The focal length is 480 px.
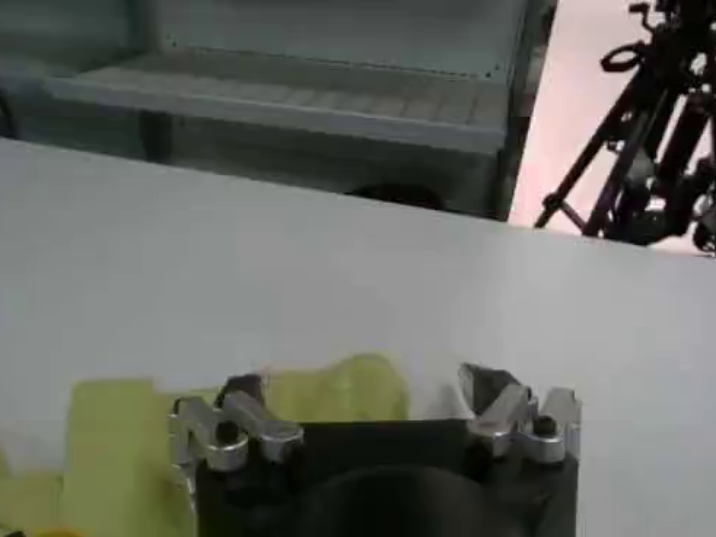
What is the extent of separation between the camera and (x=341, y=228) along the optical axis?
35.8cm

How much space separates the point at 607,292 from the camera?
301 millimetres

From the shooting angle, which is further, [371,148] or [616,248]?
[371,148]

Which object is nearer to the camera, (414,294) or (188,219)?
(414,294)

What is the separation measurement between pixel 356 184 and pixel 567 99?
0.515m

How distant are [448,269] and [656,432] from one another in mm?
148

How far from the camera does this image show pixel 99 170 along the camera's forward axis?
0.432 m

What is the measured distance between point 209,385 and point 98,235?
175mm

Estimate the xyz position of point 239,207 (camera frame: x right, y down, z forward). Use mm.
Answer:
(-93, -47, 381)

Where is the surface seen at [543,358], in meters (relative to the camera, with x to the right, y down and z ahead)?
(0.095, 0.046, 0.247)

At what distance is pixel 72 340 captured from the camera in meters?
0.244

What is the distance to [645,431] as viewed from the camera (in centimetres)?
21.1

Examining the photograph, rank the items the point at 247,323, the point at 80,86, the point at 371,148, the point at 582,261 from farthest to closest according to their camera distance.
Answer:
1. the point at 371,148
2. the point at 80,86
3. the point at 582,261
4. the point at 247,323

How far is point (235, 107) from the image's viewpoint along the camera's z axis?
889 mm

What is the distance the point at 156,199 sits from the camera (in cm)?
38.7

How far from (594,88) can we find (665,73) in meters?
0.251

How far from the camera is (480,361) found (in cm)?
24.4
